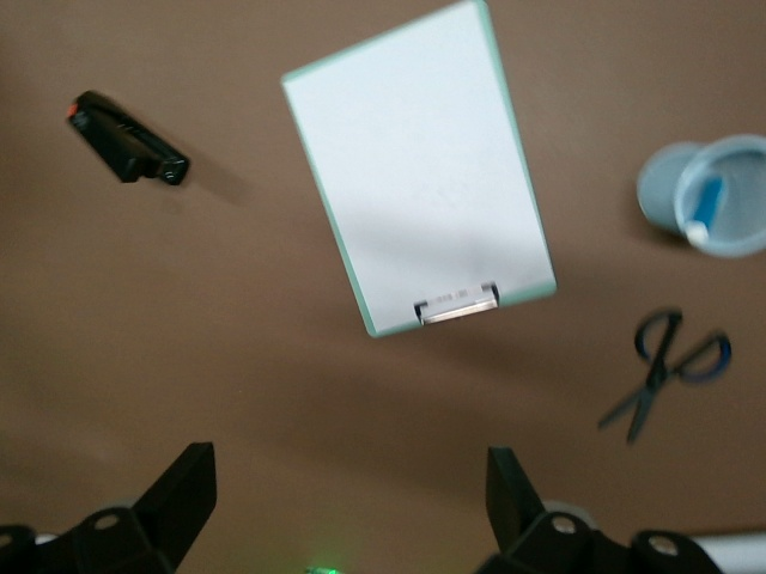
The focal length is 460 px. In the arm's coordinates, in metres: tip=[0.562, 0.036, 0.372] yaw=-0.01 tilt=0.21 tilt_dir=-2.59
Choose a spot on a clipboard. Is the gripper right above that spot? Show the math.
Clipboard: at (408, 130)
Going straight down, the gripper lands at: (432, 267)
Offset right in the picture ≈ -0.025 m
Offset up in the picture ≈ 0.148 m
Picture right, in the arm's axes = (cos(yaw), sin(yaw)) = (cos(-0.01), sin(-0.01)) = (1.000, -0.010)
Picture up, in the arm's axes = (-sin(yaw), cos(yaw)) = (0.010, 1.000)
Move = offset right × picture right + offset up × picture up = -0.025 × (1.000, -0.010) + 0.148 × (0.010, 1.000) = (-0.024, 0.148) m
Target = tip + move = (0.562, 0.036) + (-0.024, 0.148) = (0.538, 0.184) m
Length of the move = √((-0.024)² + 0.148²) = 0.150 m
Lined up (within 0.02 m)? 0.150 ≥ 0.02, so no
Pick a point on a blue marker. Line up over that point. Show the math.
Blue marker: at (700, 221)
Going straight down, the gripper lands at: (432, 267)
Offset right in the picture ≈ 0.229 m
Offset up in the picture ≈ 0.060 m
Picture right, in the arm's axes = (cos(yaw), sin(yaw)) = (cos(-0.01), sin(-0.01)) = (1.000, -0.010)
Picture up, in the arm's axes = (-sin(yaw), cos(yaw)) = (0.010, 1.000)
Move = offset right × picture right + offset up × picture up = 0.229 × (1.000, -0.010) + 0.060 × (0.010, 1.000) = (0.230, 0.058) m
Target = tip + move = (0.562, 0.036) + (0.230, 0.058) = (0.792, 0.094) m
Length of the move = √(0.230² + 0.058²) = 0.237 m
Already lined up (within 0.02 m)? 0.237 ≥ 0.02, so no
